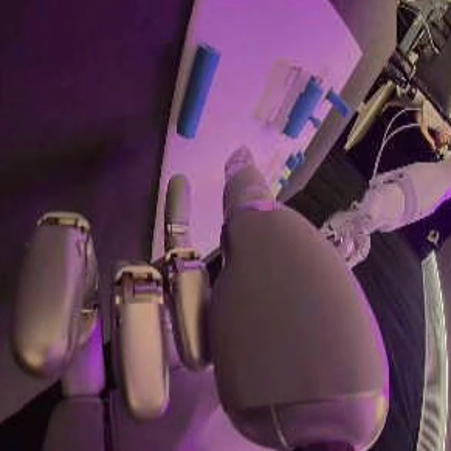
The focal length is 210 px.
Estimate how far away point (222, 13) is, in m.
0.100
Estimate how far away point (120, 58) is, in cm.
8.5
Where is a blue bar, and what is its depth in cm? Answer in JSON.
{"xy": [199, 92], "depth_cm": 11.3}
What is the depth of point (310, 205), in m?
1.426
